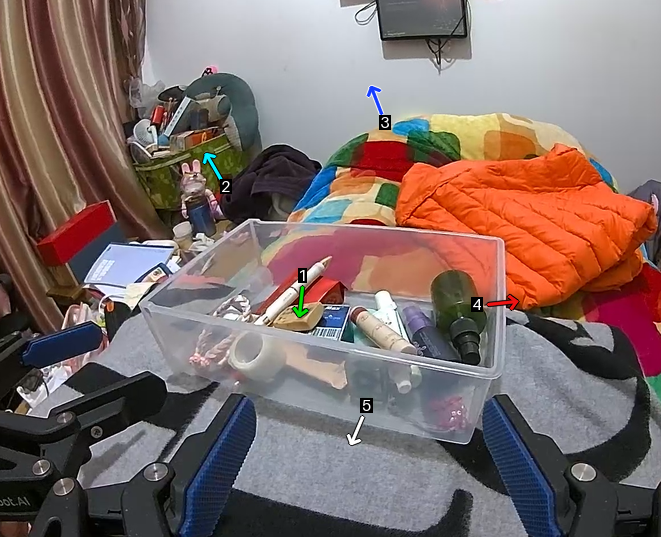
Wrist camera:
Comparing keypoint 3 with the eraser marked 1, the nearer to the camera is the eraser marked 1.
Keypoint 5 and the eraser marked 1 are 0.108 m apart.
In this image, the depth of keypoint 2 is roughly 1.687 m.
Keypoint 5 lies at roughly 0.205 m from the camera.
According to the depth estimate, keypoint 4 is 0.418 m from the camera.
